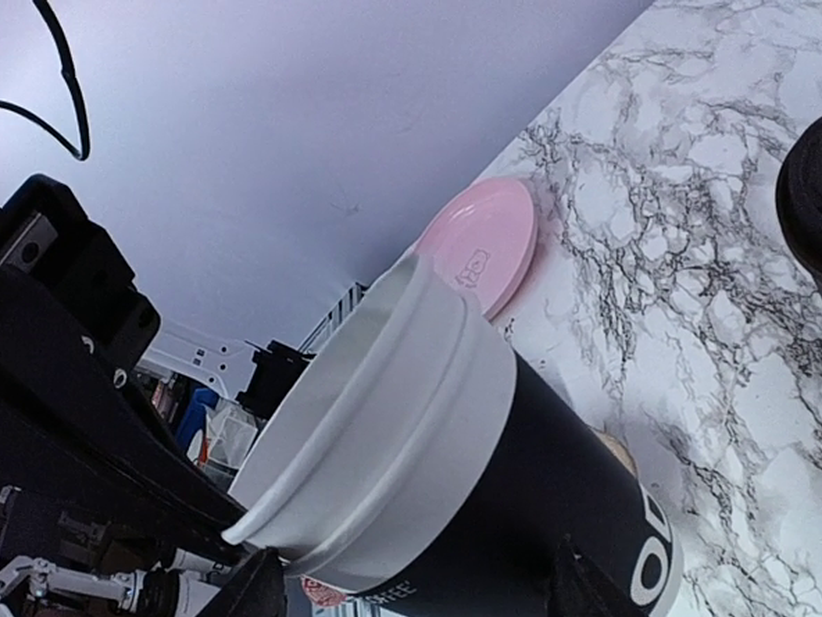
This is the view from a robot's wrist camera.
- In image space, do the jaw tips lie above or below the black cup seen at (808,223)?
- below
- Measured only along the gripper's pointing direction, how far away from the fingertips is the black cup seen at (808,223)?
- 3.0in
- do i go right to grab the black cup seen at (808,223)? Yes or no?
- yes
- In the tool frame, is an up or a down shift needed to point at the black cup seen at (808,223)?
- up
